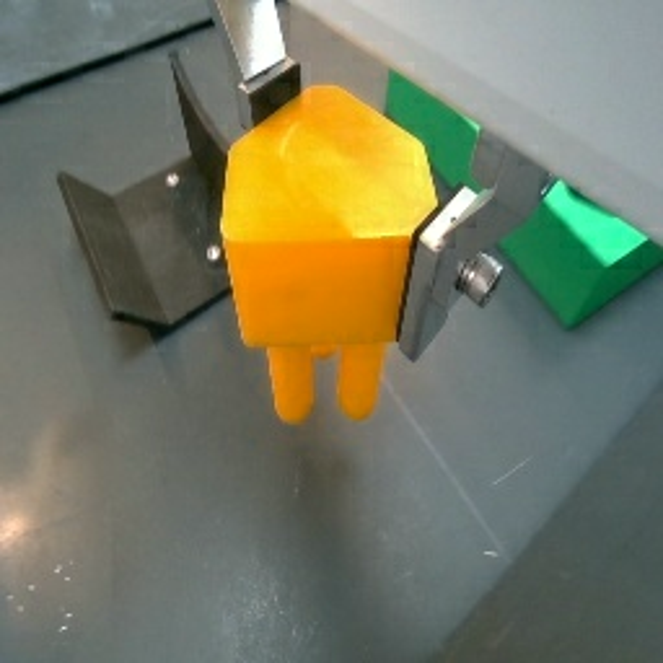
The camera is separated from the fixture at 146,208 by 318 mm.
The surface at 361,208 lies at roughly 119 mm from the camera.
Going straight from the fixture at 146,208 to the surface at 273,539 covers 219 mm.
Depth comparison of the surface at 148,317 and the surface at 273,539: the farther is the surface at 148,317.
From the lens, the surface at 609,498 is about 203 mm away.
